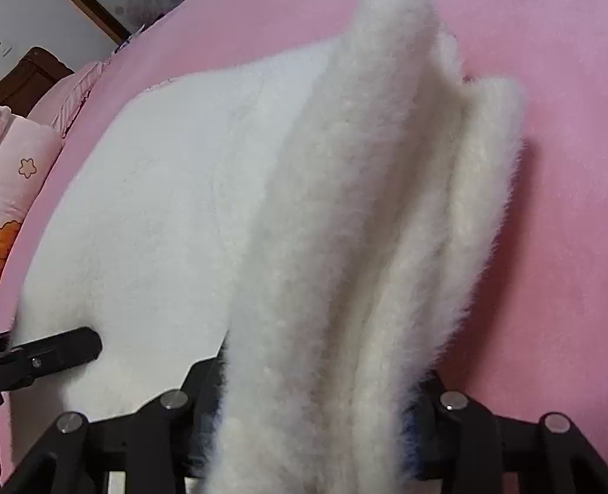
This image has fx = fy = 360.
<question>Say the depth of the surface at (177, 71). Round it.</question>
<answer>20 in, roughly.</answer>
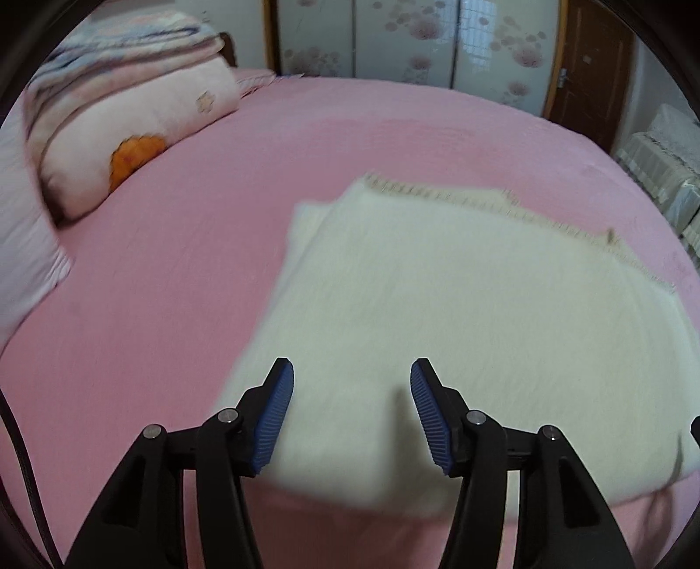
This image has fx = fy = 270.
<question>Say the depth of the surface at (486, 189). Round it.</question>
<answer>11 in, roughly.</answer>
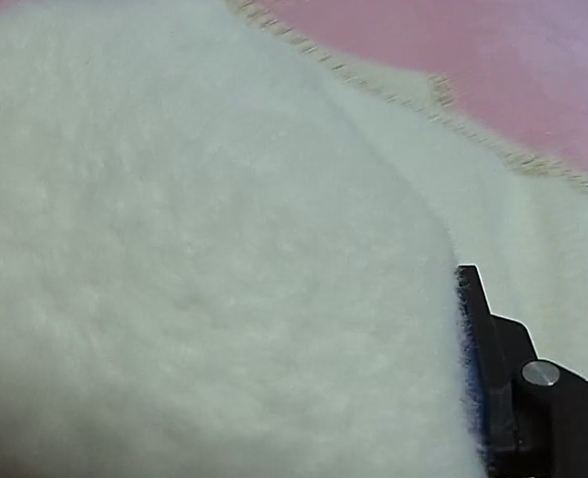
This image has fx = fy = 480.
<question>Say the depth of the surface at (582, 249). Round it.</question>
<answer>11 in, roughly.</answer>
